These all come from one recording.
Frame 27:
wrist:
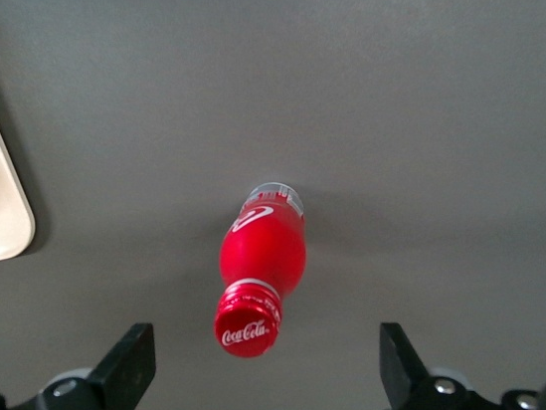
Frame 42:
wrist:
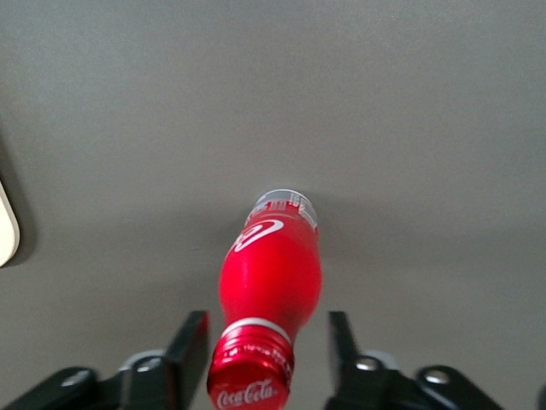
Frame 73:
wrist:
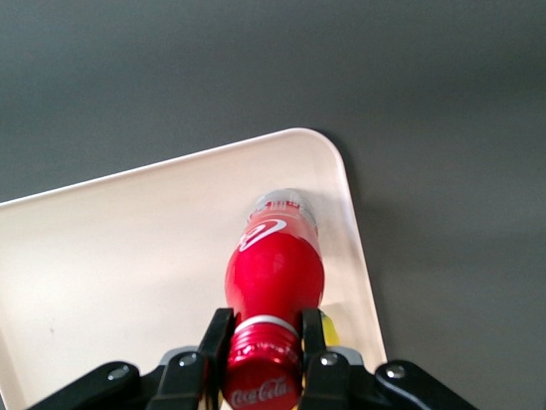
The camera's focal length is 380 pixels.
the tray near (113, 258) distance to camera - 33.6 cm.
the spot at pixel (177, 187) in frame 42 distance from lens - 28.9 cm.
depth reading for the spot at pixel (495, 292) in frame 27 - 33.4 cm.
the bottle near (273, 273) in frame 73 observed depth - 15.8 cm.
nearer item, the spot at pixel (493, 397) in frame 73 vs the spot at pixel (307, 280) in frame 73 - The spot at pixel (307, 280) in frame 73.
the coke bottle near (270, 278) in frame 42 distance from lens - 14.8 cm.
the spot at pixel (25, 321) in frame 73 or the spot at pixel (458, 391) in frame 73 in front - The spot at pixel (458, 391) in frame 73.
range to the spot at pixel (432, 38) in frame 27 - 28.7 cm.
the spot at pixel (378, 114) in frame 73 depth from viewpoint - 27.6 cm.
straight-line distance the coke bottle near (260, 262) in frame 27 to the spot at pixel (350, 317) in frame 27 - 19.6 cm.
